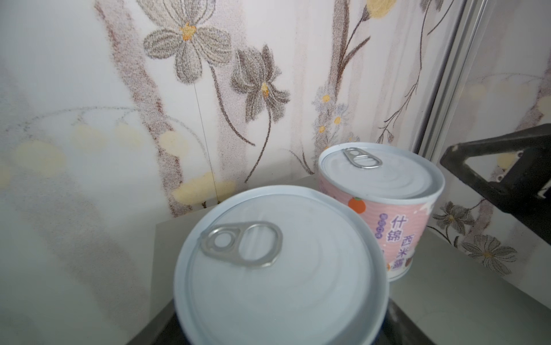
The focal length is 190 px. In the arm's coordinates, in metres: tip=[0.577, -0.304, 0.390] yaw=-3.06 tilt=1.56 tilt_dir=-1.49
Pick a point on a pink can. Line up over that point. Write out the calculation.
Pink can: at (377, 177)
Where the gripper would land: (280, 281)
Offset right in the image ≈ 0.061 m
Offset up in the image ≈ 0.043 m
Image right, in the arm's axes = (cos(yaw), sin(yaw)) = (cos(-3.06), sin(-3.06)) = (-0.997, -0.082)
Image up, in the arm's axes = (-sin(yaw), cos(yaw)) = (0.082, -0.997)
Move = offset right * image right + offset up * image up = 0.061 * (-0.997, -0.082) + 0.043 * (0.082, -0.997) = (-0.057, -0.048) m
Goal = tip + move = (0.577, -0.304) + (-0.057, -0.048) = (0.520, -0.352) m
Distance to move = sqrt((-0.057)^2 + (-0.048)^2) = 0.075 m
Lined up already (within 0.02 m)? 0.075 >= 0.02, so no
